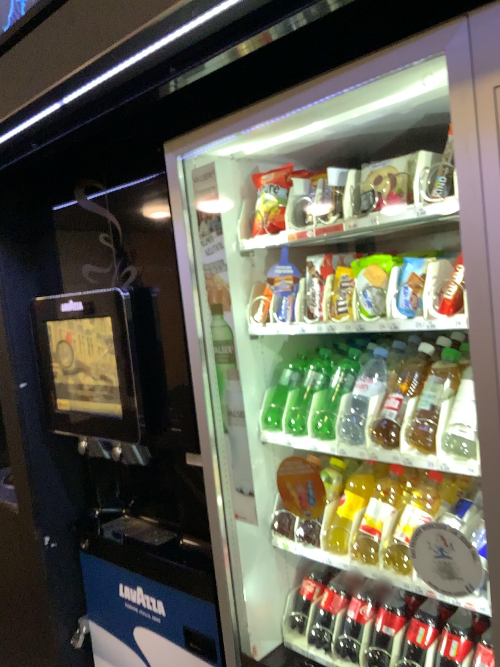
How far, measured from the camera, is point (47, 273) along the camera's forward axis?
5.77 ft

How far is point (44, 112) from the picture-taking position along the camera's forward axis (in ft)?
3.64

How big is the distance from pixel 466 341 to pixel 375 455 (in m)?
0.31

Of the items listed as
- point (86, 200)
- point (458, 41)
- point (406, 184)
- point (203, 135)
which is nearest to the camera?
point (458, 41)

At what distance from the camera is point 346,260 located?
1.34 metres

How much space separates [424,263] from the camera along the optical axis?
43.5 inches

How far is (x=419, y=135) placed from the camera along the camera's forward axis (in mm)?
1325

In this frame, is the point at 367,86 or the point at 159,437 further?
the point at 159,437

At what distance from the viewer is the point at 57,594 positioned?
1838 mm

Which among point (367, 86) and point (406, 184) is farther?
point (406, 184)

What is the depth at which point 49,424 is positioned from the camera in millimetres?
1762

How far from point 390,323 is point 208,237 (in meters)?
0.44

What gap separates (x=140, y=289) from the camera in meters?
1.45

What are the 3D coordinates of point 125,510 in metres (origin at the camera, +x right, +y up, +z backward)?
(-0.41, -0.61, -1.84)

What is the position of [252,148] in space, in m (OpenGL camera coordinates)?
(0.01, 0.38, -1.21)

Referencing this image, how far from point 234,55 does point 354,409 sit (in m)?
0.77

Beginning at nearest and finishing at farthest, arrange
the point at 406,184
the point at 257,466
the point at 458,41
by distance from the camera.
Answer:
the point at 458,41, the point at 406,184, the point at 257,466

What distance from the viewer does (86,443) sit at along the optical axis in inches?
68.3

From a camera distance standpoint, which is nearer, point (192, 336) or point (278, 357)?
point (192, 336)

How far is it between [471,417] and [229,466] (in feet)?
1.83

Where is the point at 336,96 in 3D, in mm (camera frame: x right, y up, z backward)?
(151, 399, -974)

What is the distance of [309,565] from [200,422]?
502mm

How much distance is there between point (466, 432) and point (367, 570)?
418 mm
